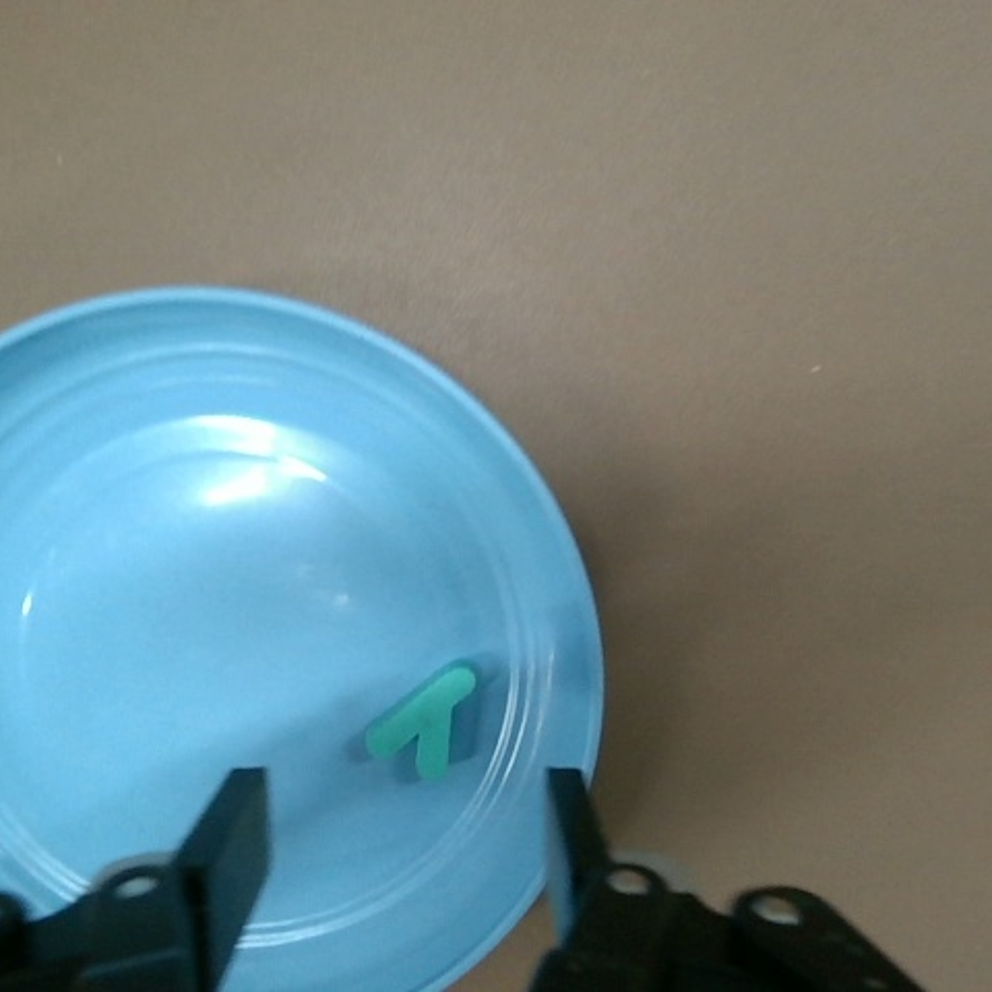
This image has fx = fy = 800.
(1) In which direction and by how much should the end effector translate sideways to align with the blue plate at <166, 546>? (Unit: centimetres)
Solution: Left: 7 centimetres
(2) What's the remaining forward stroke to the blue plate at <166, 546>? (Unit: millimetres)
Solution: About 51 millimetres
